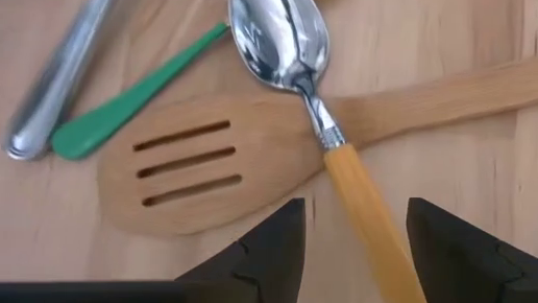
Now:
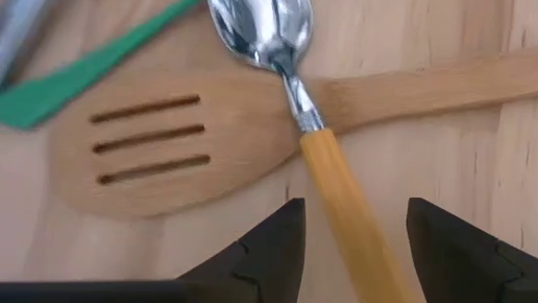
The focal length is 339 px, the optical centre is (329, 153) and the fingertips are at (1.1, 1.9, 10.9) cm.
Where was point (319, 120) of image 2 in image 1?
[340, 136]
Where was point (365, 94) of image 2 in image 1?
[382, 109]
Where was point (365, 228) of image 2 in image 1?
[389, 236]
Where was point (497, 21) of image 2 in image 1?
[508, 29]
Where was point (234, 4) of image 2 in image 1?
[257, 37]
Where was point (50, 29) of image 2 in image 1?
[95, 71]
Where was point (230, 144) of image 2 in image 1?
[259, 163]
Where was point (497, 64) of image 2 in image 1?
[510, 71]
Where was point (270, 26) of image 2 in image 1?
[291, 53]
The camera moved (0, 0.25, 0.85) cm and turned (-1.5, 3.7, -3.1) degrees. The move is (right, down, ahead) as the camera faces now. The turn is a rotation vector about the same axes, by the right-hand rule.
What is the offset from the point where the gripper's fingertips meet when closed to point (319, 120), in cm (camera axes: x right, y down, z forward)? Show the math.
Same point in image 1: (340, 136)
Lens distortion: small
Without the rotation = (340, 136) rotated by (1.5, -3.7, 3.1) degrees = (319, 127)
Parallax in y = 127 - 120 = 7 px, too small to triangulate
Estimated depth ≈ 13.4 cm
Right of the camera = (x - centre x) * depth / focal length = (319 - 329) * 13.4 / 339 = -0.4 cm
Down from the camera = (y - centre y) * depth / focal length = (120 - 153) * 13.4 / 339 = -1.3 cm
Offset = (right, down, depth) - fingertips = (-0.4, -1.3, 13.4) - (1.1, 1.9, 10.9) = (-1.5, -3.2, 2.5) cm
If I closed now, would that point be between the fingertips? no
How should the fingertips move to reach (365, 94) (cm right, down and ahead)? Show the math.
Same point in image 1: (382, 109)
Lens distortion: small
Without the rotation = (382, 109) rotated by (1.5, -3.7, 3.1) degrees = (362, 103)
Parallax in y = 103 - 94 = 9 px, too small to triangulate
Estimated depth ≈ 14.5 cm
Right of the camera = (x - centre x) * depth / focal length = (365 - 329) * 14.5 / 339 = 1.5 cm
Down from the camera = (y - centre y) * depth / focal length = (94 - 153) * 14.5 / 339 = -2.5 cm
Offset = (right, down, depth) - fingertips = (1.5, -2.5, 14.5) - (1.1, 1.9, 10.9) = (0.4, -4.4, 3.6) cm
If I closed now, would that point be between the fingertips? no
